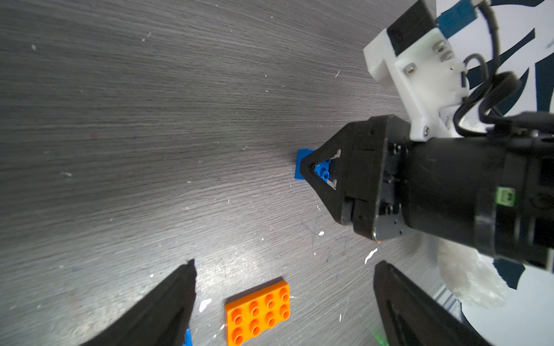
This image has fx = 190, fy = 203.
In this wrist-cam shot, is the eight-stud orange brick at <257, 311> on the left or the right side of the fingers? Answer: The answer is left.
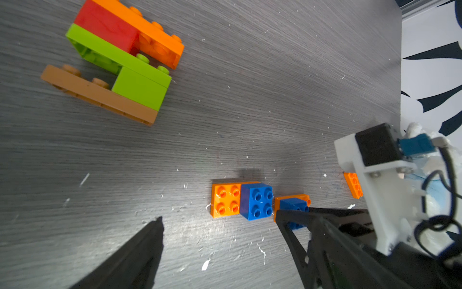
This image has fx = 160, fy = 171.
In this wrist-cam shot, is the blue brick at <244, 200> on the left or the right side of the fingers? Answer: The answer is right.
